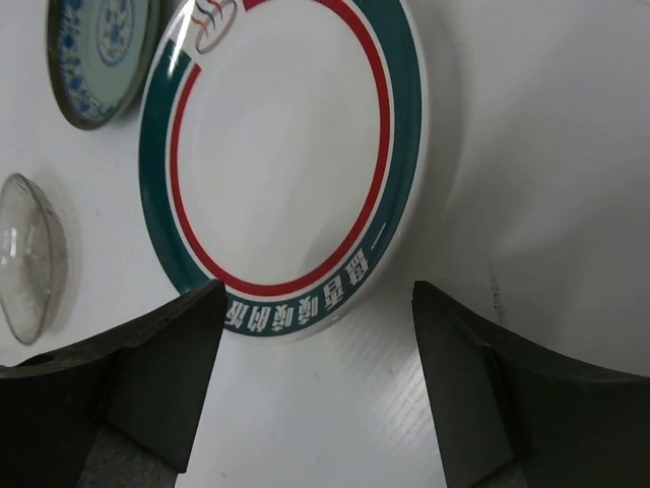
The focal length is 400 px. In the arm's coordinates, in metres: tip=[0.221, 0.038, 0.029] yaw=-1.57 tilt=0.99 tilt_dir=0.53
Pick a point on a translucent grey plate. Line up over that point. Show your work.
Translucent grey plate: pixel (33, 238)
Going straight down, the gripper lands at: (334, 288)
Error right in the picture ≈ -0.367 m
Error up in the picture ≈ 0.006 m
Picture right, in the arm's axes = (cos(yaw), sin(yaw)) = (cos(-1.57), sin(-1.57)) = (0.001, -1.000)
Picture up, in the arm's axes = (-sin(yaw), cos(yaw)) = (1.000, 0.001)
Move = error right × picture right + error up × picture up = -0.367 × (0.001, -1.000) + 0.006 × (1.000, 0.001) = (0.006, 0.367) m
Target = tip + move = (0.221, 0.038) + (0.006, 0.367) = (0.227, 0.405) m
Length of the move = √(0.006² + 0.367²) = 0.367 m
Lined up before the move (within 0.02 m)? 0.367 ≥ 0.02, so no
